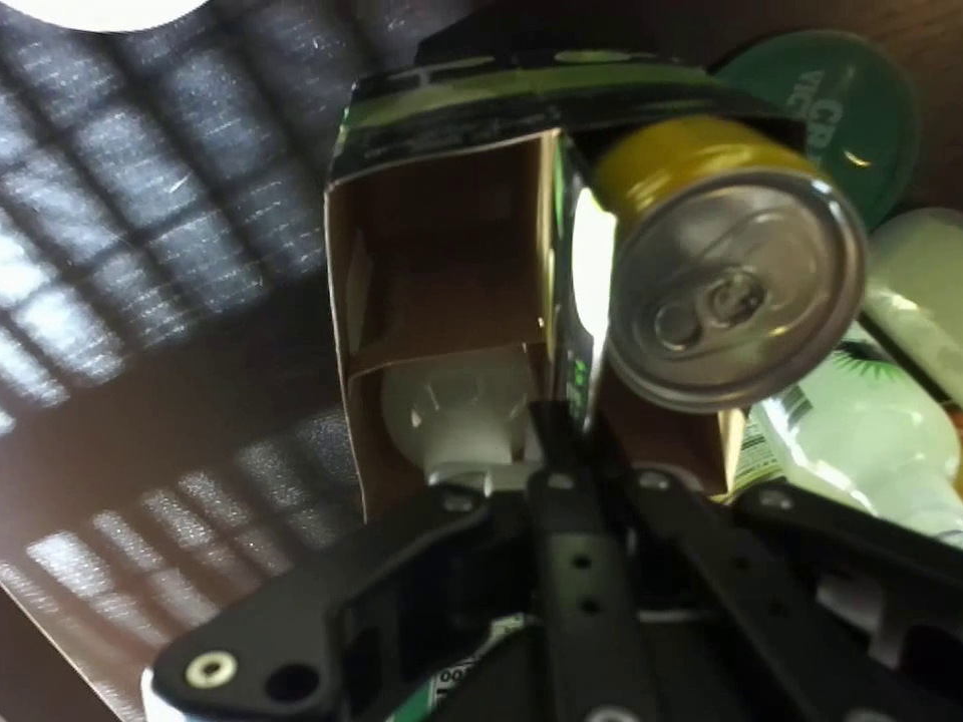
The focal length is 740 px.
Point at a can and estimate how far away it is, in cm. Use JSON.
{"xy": [736, 279], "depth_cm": 12.9}
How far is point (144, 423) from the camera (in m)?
0.350
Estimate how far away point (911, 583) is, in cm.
10.1
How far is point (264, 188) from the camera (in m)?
0.290
